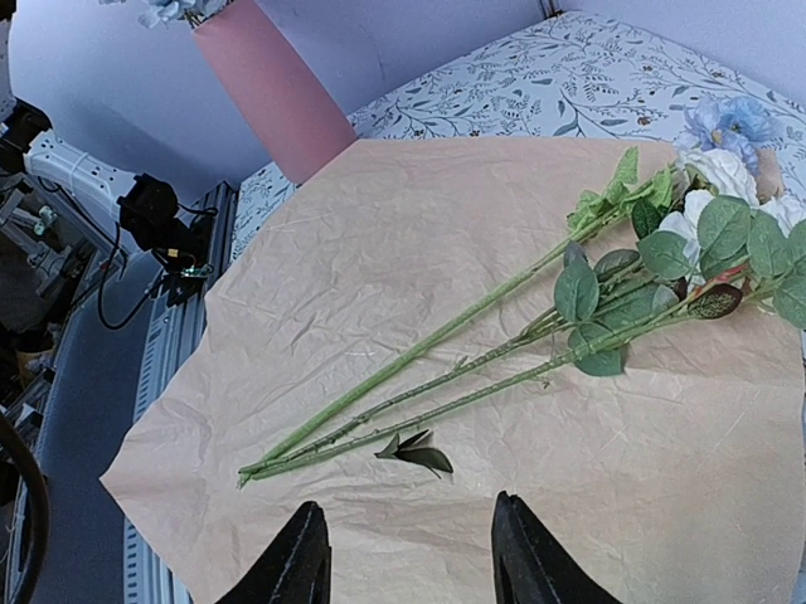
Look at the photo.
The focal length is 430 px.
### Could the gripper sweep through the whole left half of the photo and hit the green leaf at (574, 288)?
No

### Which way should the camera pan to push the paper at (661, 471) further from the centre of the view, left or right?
Left

